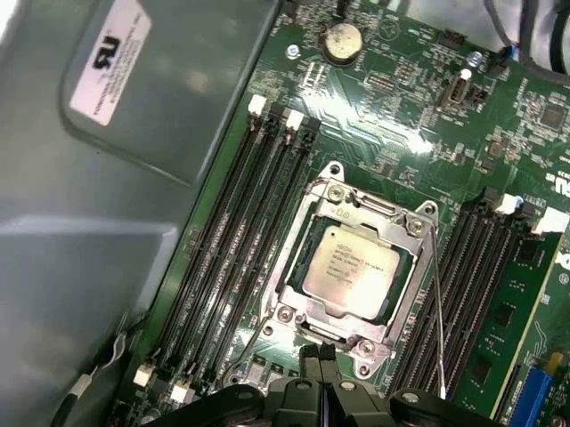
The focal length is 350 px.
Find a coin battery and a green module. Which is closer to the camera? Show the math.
Coin battery: pixel (343, 40), depth ≈ 18.8 cm
Green module: pixel (504, 328), depth ≈ 16.8 cm
Compare the depths: 16.8 < 18.8
Closer to the camera: green module
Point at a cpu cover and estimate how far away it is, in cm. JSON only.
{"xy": [352, 271], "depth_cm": 18.2}
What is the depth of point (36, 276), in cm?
9.4
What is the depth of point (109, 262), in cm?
13.4
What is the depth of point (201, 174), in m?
0.19
